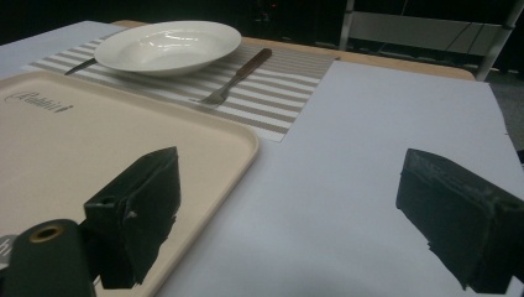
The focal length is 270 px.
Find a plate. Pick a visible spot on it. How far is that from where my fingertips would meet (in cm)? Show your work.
Where the fingertips would meet: pixel (282, 164), depth ≈ 11.2 cm
Plate: pixel (162, 48), depth ≈ 45.3 cm
Forward = object depth - fingertip depth = 45.3 - 11.2 = 34.1 cm
Right of the fingertips ≈ -17.6 cm
Down from the fingertips ≈ -17.4 cm
Total distance = sqrt(forward^2 + right^2 + down^2) = sqrt(34.1^2 + (-17.6)^2 + (-17.4)^2) = 42.1 cm
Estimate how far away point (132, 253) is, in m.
0.066
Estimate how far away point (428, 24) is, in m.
1.435
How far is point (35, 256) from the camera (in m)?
0.052
